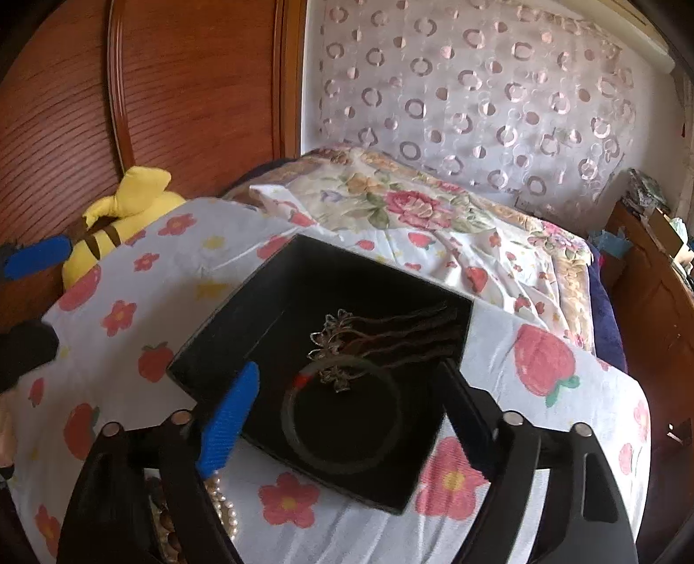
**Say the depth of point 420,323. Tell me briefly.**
About 171mm from the camera.

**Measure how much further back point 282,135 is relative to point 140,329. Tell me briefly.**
Point 282,135 sits 937mm further back.

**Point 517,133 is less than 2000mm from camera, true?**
Yes

